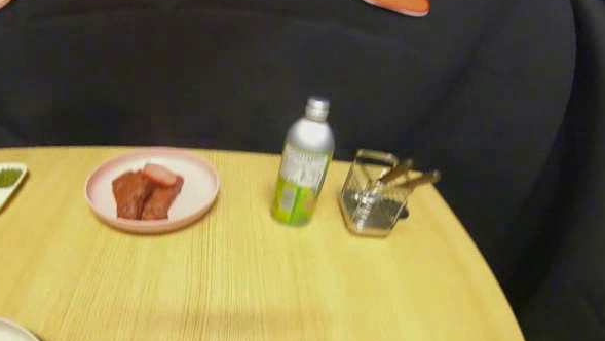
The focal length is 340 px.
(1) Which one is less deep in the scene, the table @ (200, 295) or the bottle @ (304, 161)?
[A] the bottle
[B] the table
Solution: B
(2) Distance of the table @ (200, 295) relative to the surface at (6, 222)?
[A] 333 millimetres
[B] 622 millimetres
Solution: A
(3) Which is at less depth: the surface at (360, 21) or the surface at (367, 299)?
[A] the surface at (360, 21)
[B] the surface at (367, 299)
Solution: B
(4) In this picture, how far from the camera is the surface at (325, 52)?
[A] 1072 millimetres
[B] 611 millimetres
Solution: B
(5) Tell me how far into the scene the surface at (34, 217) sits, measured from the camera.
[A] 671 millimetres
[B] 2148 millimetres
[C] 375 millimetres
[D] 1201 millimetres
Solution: C
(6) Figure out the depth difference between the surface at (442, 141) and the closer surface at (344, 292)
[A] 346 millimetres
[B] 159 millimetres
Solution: A
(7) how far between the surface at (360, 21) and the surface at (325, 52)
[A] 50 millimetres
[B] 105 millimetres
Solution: B
